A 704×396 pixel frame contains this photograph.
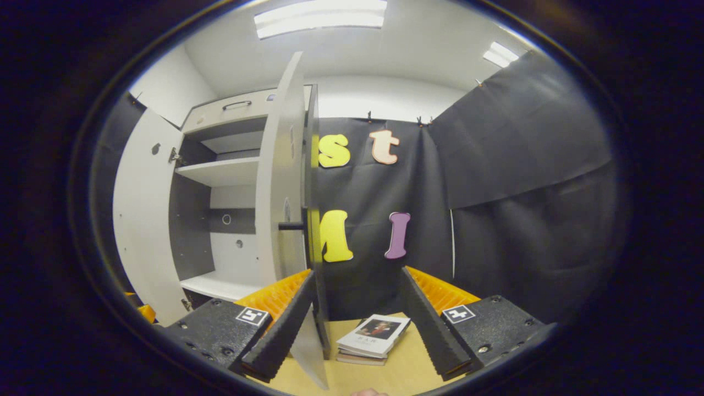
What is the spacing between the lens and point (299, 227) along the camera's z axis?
167 millimetres

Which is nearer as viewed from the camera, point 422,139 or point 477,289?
point 477,289

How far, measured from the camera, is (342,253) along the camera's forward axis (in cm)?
81.2

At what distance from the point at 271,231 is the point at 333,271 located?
2.459ft

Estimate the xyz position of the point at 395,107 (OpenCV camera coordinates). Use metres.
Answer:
(0.341, -0.863, 1.202)

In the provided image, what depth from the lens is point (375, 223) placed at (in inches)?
33.81

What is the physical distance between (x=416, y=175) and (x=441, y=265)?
59.2cm

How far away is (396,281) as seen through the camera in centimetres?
83.9

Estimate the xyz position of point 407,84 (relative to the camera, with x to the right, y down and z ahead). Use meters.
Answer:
(0.570, -1.403, 1.413)

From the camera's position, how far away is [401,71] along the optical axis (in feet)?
4.964

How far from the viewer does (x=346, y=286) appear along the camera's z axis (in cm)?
80.3

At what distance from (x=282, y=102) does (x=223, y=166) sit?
1.258ft

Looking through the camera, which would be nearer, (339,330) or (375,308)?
(339,330)

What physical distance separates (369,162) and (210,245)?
3.042ft

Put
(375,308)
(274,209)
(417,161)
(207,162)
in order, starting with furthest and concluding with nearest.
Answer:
(417,161) → (375,308) → (207,162) → (274,209)

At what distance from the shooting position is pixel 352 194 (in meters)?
0.876

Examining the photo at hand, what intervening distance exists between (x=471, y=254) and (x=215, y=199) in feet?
4.051

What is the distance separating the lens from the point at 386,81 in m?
1.406

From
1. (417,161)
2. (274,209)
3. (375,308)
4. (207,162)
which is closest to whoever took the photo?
(274,209)

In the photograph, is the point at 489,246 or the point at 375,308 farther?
the point at 375,308

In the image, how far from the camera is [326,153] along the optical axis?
90.5cm

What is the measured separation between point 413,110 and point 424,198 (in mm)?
940

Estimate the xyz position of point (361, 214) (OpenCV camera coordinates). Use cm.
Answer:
(3.9, 7.0, 86.3)
